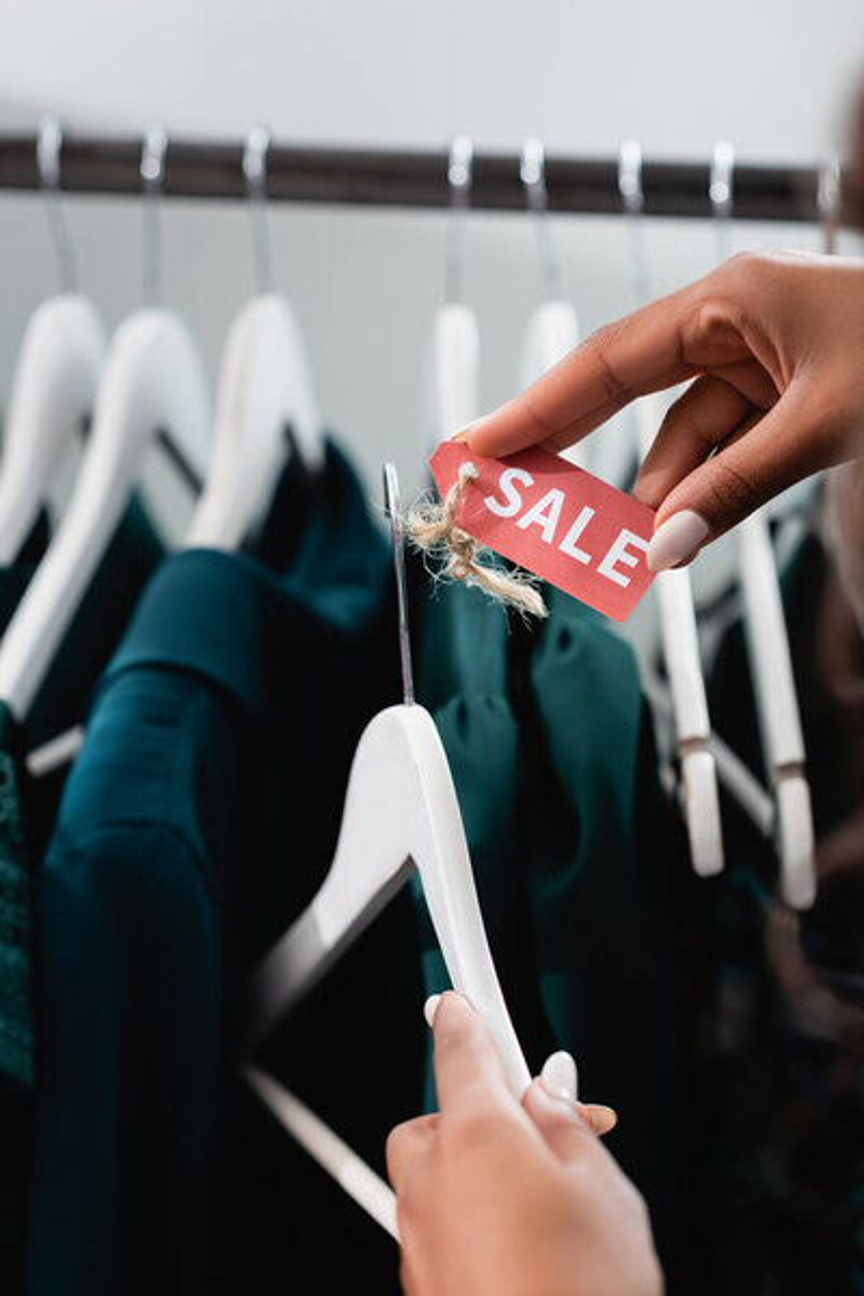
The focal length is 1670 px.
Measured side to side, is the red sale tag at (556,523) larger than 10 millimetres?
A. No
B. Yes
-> B.
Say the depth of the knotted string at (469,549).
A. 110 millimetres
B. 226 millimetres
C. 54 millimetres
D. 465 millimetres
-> D.
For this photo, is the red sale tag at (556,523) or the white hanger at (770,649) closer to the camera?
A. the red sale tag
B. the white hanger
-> A.
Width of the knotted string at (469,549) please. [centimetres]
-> 1.4 centimetres
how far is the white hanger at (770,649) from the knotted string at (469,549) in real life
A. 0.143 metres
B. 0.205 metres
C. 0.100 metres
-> B.
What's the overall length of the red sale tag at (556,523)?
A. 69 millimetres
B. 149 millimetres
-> A.
